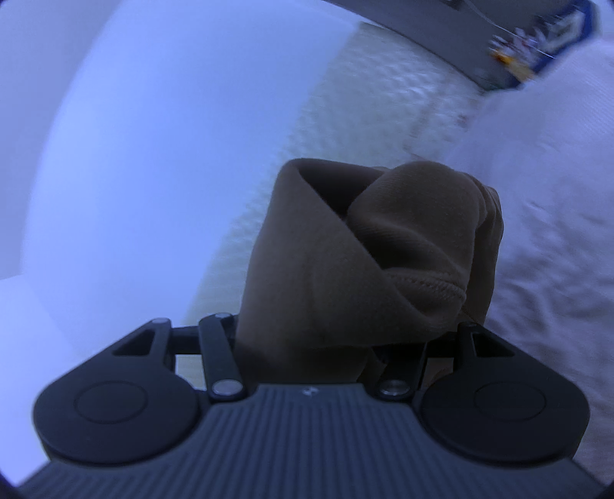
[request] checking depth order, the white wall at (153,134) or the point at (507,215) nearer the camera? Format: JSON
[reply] {"value": "point at (507,215)"}
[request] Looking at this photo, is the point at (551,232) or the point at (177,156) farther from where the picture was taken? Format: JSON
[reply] {"value": "point at (177,156)"}
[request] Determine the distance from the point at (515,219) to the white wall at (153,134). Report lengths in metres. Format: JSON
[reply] {"value_m": 1.332}
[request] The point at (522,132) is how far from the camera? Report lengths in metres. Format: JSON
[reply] {"value_m": 0.346}
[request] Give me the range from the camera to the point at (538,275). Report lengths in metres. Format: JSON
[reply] {"value_m": 0.224}
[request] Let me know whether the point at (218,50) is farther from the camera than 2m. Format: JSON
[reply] {"value": false}
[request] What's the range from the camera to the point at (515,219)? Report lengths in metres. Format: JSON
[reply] {"value_m": 0.311}
